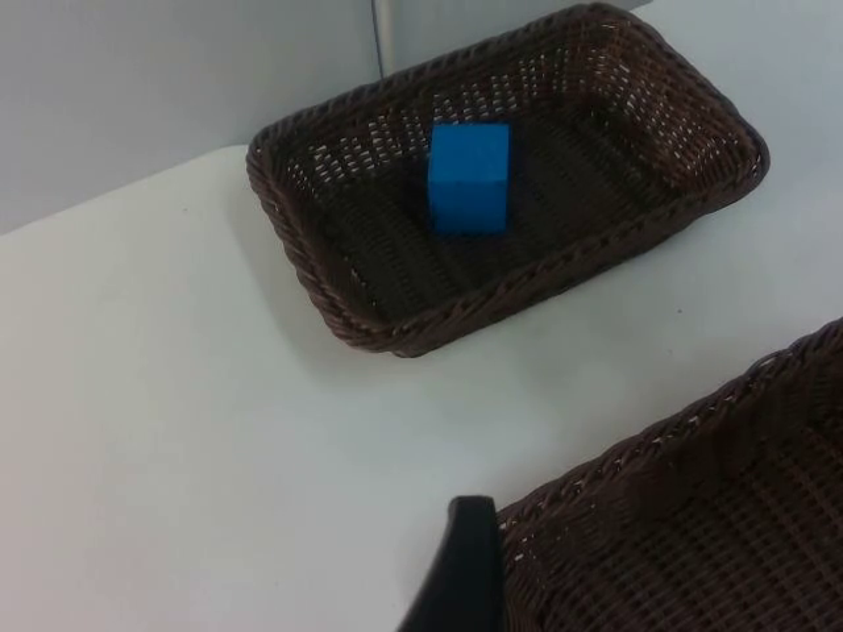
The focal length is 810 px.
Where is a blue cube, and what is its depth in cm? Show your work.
Location: (469, 154)
Endpoints: (468, 124), (468, 233)
Size in the image = 233 − 124 = 109 px
True size ≈ 6.9 cm
Depth = focal length × true size / size in the image = 810 × 6.9 / 109 = 51.3 cm
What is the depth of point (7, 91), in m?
0.50
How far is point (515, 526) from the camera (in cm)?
38.9
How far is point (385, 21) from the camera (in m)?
0.60
